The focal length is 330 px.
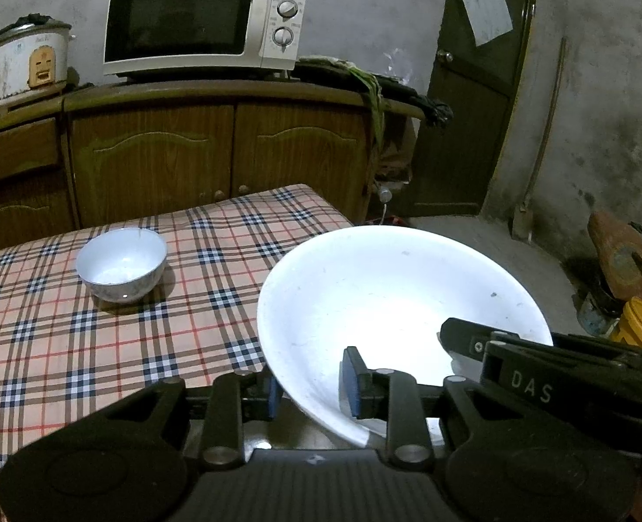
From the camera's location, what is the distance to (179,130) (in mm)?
615

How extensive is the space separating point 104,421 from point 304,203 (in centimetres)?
66.2

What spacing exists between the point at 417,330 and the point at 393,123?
3.138 feet

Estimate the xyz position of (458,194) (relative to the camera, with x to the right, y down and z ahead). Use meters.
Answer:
(0.883, -0.439, 1.942)

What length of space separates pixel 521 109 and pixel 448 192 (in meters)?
0.853

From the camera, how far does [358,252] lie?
0.666 feet

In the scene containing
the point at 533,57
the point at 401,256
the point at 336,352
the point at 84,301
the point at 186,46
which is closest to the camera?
the point at 336,352

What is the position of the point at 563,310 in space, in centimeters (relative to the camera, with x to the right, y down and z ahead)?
(127.4, 23.5, 134.8)

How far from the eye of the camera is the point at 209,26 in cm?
56.3

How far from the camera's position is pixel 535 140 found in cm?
180.9

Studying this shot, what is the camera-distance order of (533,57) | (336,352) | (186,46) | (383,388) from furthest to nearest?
(533,57) > (186,46) > (336,352) > (383,388)

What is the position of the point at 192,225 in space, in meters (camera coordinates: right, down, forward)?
(-0.232, -0.067, 0.557)

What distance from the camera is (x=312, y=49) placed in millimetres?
1045

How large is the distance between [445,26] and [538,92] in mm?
968

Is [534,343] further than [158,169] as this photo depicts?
No

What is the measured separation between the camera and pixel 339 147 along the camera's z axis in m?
0.798

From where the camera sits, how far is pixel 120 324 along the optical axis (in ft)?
1.148

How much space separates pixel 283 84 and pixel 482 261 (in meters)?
0.643

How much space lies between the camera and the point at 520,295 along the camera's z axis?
16.5 centimetres

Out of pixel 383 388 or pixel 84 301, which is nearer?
pixel 383 388

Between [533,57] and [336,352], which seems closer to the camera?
[336,352]

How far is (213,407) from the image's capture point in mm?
78

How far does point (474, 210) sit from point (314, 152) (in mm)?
1730
